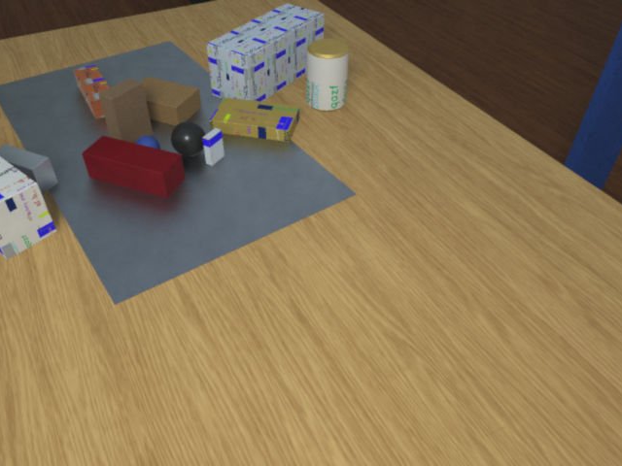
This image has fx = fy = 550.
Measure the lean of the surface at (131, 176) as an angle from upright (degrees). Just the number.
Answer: 0
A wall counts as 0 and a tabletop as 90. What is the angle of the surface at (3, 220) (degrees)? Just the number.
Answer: 0
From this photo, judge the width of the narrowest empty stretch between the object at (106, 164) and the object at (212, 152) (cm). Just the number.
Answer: 4.8
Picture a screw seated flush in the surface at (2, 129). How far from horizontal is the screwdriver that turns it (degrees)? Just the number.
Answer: 90
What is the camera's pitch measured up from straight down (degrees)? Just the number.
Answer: 47
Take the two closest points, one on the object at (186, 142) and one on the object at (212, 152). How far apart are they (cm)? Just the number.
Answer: 1.1
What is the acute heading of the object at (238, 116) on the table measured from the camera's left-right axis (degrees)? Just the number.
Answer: 12
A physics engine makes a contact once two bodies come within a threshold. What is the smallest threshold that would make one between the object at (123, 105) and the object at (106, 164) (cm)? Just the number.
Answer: 2.6
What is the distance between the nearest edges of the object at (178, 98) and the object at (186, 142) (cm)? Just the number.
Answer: 5.9
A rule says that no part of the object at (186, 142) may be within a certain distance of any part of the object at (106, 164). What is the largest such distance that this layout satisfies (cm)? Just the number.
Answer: 3.6
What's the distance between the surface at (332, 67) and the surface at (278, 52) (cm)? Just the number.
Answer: 12.5
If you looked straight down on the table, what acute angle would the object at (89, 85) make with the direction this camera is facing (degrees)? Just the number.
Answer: 31
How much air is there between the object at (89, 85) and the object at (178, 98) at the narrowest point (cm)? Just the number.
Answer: 1.4
